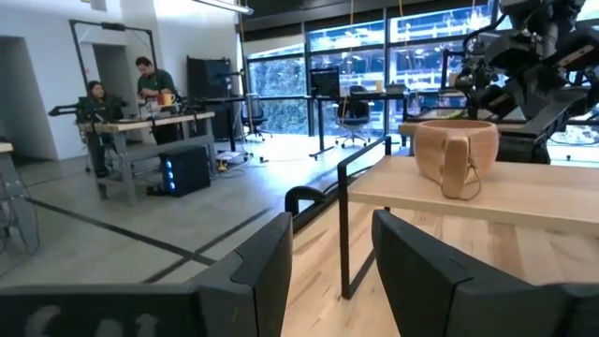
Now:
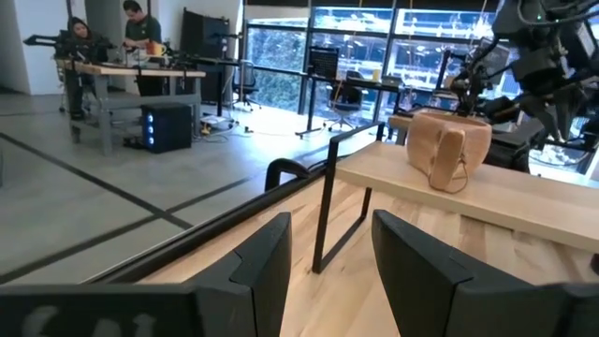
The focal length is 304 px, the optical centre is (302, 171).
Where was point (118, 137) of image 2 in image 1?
[141, 187]
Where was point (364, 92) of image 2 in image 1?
[370, 104]
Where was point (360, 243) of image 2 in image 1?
hidden
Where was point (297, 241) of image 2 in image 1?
[323, 267]
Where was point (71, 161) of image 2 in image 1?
[101, 217]
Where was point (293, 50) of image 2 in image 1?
[294, 75]
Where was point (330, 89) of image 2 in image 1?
[337, 106]
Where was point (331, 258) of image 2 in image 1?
[359, 282]
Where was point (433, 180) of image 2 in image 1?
[446, 189]
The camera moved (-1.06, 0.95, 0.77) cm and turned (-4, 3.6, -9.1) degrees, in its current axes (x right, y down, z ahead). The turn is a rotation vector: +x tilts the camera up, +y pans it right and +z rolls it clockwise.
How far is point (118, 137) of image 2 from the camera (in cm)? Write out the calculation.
Match in image 1: (141, 187)
Lens distortion: small
Corrected for the turn = (141, 187) rotated by (4, -3.6, 9.1) degrees = (117, 138)
Parallax in x = 117 − 118 = -1 px, too small to triangulate
Depth ≈ 333.2 cm
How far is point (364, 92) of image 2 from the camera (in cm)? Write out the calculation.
Match in image 1: (370, 104)
Lens distortion: small
Corrected for the turn = (370, 104) rotated by (4, -3.6, 9.1) degrees = (363, 93)
Parallax in x = 363 − 364 = -1 px, too small to triangulate
Depth ≈ 422.6 cm
